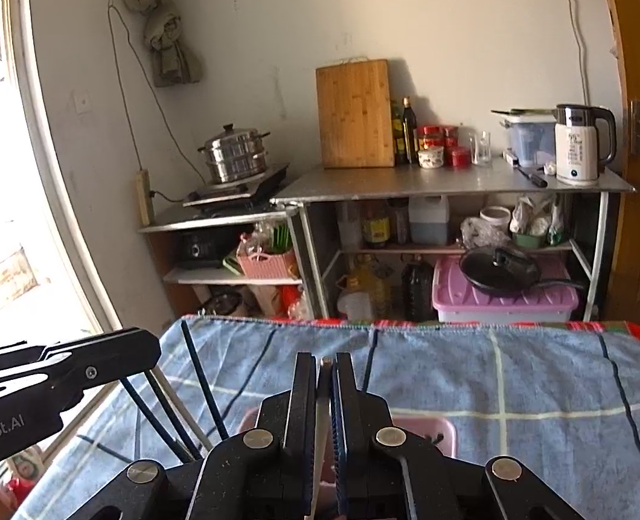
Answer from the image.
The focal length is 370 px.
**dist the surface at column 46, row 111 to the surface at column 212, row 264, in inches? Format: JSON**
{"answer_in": 37.4}

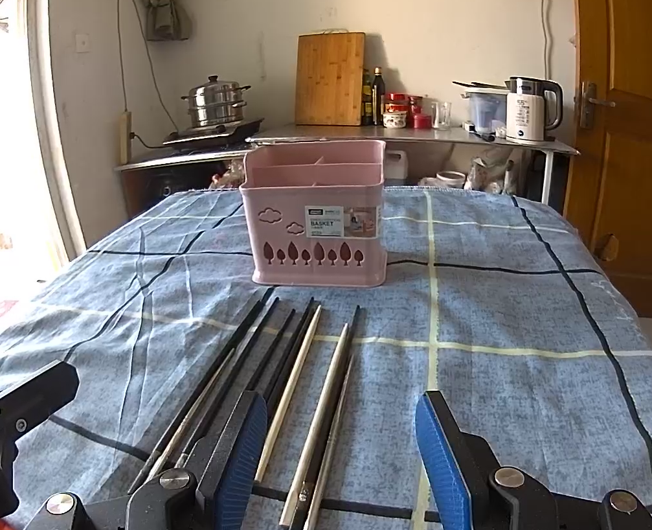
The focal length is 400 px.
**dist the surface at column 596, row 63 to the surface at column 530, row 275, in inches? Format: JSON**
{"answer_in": 49.8}

